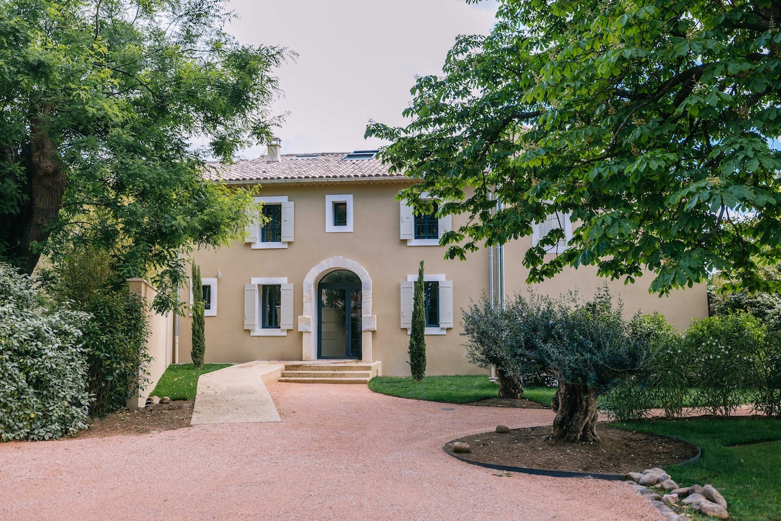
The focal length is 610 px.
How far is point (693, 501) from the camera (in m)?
4.67
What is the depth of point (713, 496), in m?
4.72
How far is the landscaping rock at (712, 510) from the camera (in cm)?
445.7
